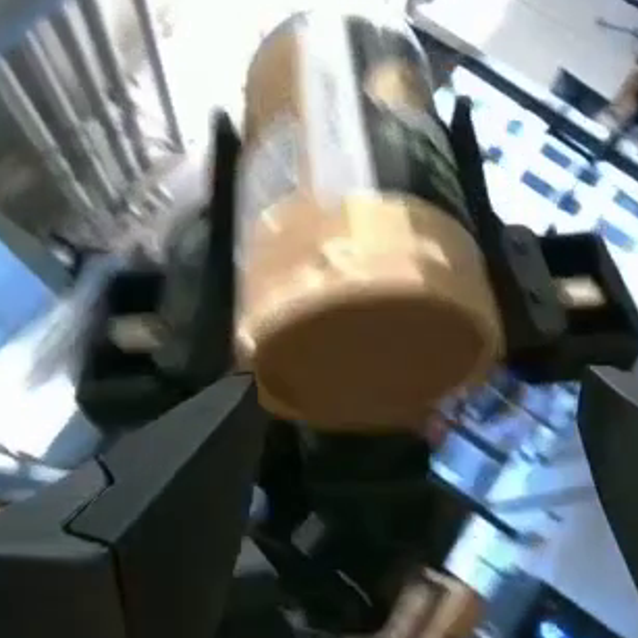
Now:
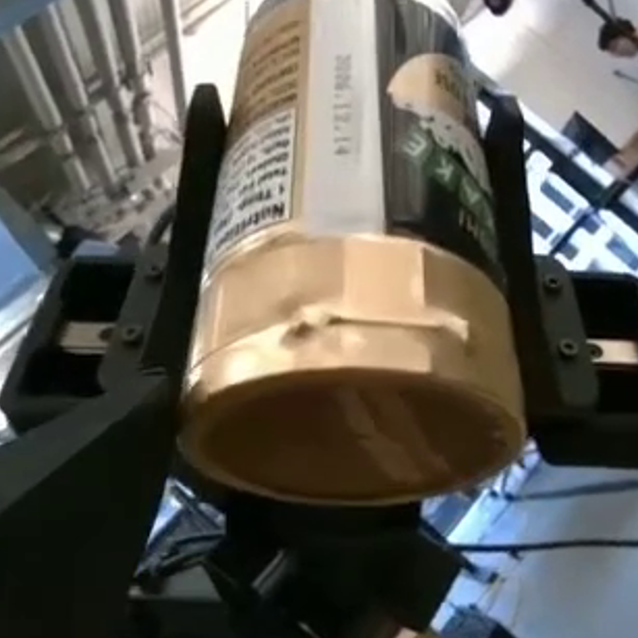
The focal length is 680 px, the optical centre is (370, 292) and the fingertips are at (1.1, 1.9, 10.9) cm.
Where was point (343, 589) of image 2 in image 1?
[372, 536]
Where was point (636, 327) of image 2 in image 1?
[598, 276]
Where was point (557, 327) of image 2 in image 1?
[527, 278]
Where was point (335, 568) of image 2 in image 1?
[360, 517]
